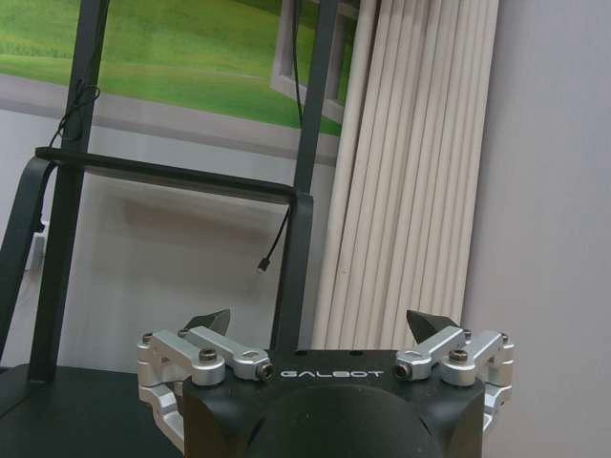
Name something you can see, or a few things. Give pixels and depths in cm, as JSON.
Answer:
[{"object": "white curtain", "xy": [410, 172], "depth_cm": 91.8}]

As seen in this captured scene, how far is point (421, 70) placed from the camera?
919 millimetres

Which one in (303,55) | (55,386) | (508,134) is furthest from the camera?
(303,55)

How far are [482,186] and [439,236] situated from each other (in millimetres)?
187

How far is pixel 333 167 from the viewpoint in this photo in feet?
3.387

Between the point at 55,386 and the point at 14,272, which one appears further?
the point at 55,386

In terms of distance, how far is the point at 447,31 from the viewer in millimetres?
922

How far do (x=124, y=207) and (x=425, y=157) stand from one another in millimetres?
771

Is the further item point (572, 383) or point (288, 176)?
point (288, 176)

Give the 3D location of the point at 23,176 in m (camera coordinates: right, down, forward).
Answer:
(-0.523, -0.104, 0.694)

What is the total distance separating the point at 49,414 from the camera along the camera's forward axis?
0.713m

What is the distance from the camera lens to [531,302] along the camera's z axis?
77.4 cm

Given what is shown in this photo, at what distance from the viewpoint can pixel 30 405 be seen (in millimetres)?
729

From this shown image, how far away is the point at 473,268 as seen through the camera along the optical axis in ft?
3.166

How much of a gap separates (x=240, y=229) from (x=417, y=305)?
496 mm

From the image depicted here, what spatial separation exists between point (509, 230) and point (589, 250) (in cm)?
20.2

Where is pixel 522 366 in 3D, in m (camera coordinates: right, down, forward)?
(0.464, 0.283, 0.773)

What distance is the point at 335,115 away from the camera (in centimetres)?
102.7
